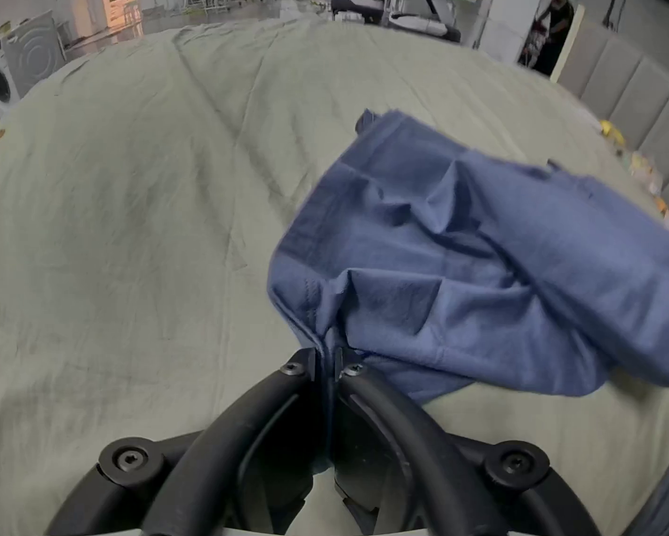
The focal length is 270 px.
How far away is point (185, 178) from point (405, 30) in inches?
109.57

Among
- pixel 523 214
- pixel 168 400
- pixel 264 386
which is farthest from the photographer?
pixel 523 214

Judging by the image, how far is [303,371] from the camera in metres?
0.091

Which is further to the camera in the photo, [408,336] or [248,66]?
[248,66]

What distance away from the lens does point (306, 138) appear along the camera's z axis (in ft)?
0.703

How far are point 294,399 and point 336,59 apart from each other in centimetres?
45.5

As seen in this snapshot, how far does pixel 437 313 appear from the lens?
0.133 metres

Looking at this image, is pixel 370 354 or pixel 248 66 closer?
pixel 370 354

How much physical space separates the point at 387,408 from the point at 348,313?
62 millimetres

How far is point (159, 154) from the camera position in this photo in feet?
0.612

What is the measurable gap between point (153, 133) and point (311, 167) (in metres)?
0.170

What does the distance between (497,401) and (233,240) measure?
0.614 ft

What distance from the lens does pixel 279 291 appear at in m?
0.130

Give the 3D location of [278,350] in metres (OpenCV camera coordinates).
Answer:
(-0.027, 0.041, 0.129)

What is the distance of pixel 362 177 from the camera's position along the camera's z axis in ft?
0.575

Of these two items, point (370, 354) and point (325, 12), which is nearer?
point (370, 354)

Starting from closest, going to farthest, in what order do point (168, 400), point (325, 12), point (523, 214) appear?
1. point (168, 400)
2. point (523, 214)
3. point (325, 12)

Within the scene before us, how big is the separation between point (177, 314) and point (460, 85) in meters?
0.510

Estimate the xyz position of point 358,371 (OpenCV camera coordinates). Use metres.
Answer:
(0.008, 0.036, 0.089)

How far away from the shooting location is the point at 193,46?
1.168 feet

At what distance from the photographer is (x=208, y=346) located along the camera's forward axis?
12.5 cm

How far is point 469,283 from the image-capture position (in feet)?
0.491

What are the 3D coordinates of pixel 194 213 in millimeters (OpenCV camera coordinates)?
(-94, -35, 162)
